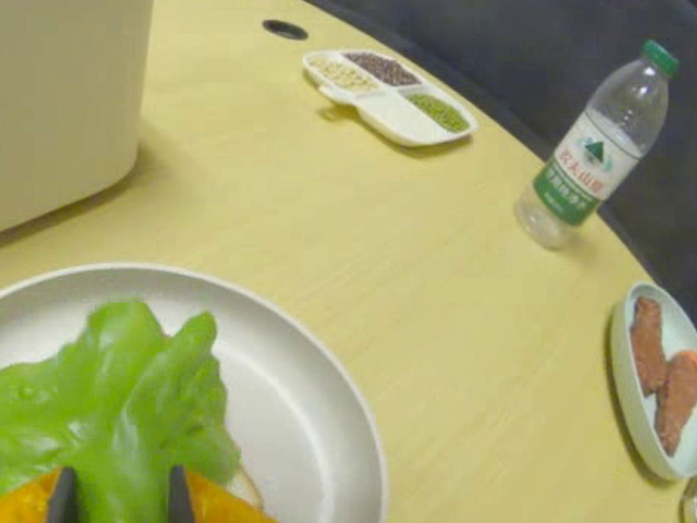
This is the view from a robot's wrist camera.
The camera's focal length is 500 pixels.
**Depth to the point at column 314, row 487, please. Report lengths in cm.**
19.7 cm

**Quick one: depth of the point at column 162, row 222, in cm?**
27.1 cm

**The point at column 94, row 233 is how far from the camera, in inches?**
9.7 in

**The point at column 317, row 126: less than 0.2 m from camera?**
no

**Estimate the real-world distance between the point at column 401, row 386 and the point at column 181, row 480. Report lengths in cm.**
17.2 cm

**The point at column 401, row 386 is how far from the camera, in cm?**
27.0 cm

